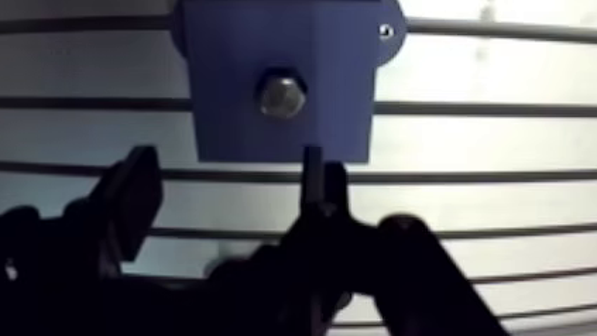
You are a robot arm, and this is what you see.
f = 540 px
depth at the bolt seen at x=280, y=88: 21 cm.
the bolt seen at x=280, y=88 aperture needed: 2 cm.
